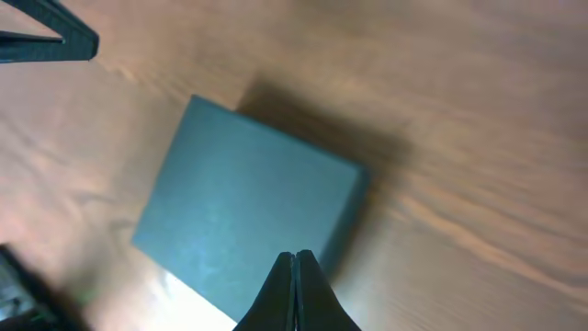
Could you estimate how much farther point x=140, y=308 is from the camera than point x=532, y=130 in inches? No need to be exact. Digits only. 6
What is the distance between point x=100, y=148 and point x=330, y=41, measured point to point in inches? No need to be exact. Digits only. 16
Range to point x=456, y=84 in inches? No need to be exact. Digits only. 12
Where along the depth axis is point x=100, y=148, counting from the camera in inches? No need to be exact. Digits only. 19
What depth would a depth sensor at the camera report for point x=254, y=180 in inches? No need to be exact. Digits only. 11
